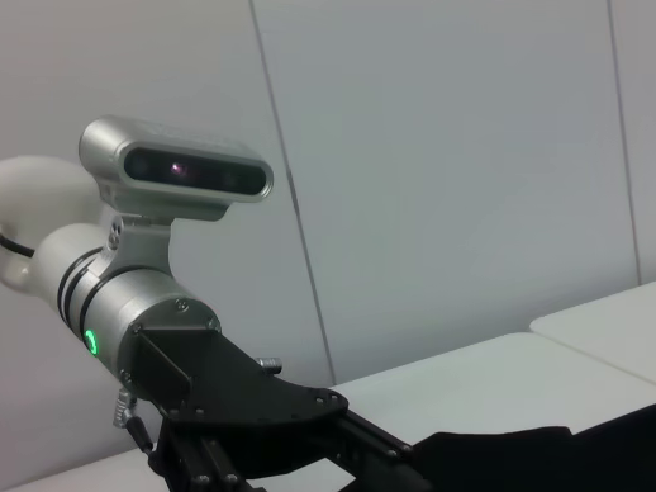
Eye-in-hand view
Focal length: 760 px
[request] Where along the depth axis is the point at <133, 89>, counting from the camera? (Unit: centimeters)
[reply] 75.9 cm.
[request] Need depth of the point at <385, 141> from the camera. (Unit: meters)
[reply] 0.830 m, roughly.
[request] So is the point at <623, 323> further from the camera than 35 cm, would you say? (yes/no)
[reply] yes
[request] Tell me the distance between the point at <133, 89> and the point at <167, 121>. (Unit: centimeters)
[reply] About 4.3 cm, straight-line.
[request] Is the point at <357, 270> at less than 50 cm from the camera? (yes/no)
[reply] no
